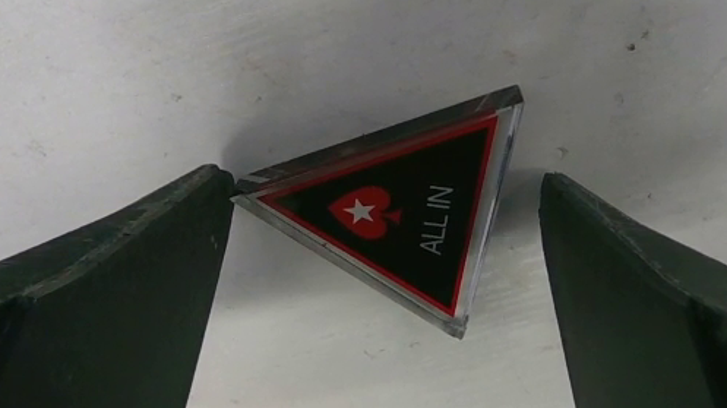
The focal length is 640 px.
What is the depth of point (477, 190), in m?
0.147
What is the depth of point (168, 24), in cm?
13.7
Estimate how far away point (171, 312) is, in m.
0.114
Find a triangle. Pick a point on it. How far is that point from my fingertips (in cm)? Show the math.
Where the fingertips would meet: pixel (382, 184), depth ≈ 14.9 cm
Triangle: pixel (383, 199), depth ≈ 14.8 cm
Ahead = object depth − fingertip depth = 14.8 − 14.9 = -0.1 cm
Right of the fingertips ≈ 0.0 cm
Down from the fingertips ≈ 0.4 cm
Straight-line distance = √(ahead² + right² + down²) = √((-0.1)² + 0.0² + 0.4²) = 0.4 cm
